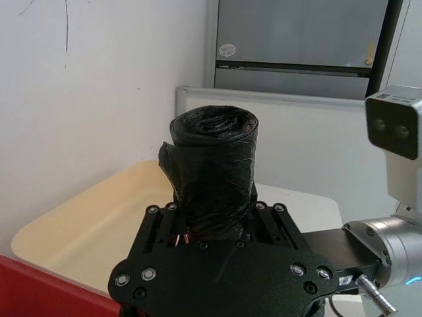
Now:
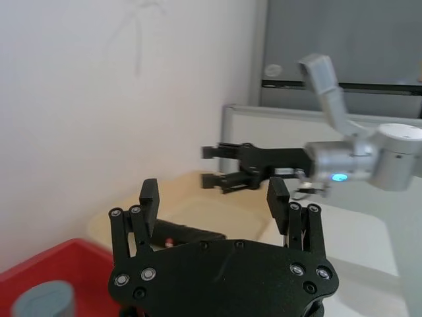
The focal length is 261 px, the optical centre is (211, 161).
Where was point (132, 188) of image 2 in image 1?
[73, 185]
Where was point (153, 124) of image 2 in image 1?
[94, 111]
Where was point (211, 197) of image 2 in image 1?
[164, 188]
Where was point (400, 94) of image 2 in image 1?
[349, 76]
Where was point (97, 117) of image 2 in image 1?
[18, 104]
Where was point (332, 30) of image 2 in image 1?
[285, 9]
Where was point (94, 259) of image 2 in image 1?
[19, 280]
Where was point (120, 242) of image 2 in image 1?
on the gripper
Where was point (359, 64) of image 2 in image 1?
[311, 45]
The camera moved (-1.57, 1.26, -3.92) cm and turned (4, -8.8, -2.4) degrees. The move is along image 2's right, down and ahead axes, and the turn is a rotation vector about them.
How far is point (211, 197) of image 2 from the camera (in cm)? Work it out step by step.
In image 1: (164, 188)
Lens distortion: small
Corrected for the turn = (164, 188) rotated by (-4, 8.8, 2.4) degrees = (203, 205)
Disparity in x = 203 − 211 = -8 px, too small to triangulate
Depth by eye ≈ 64.3 cm
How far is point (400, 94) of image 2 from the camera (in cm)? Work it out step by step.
In image 1: (349, 76)
Lens distortion: small
Corrected for the turn = (349, 76) rotated by (-4, 8.8, 2.4) degrees = (405, 95)
Disparity in x = 405 − 400 = 5 px, too small to triangulate
Depth by eye ≈ 87.5 cm
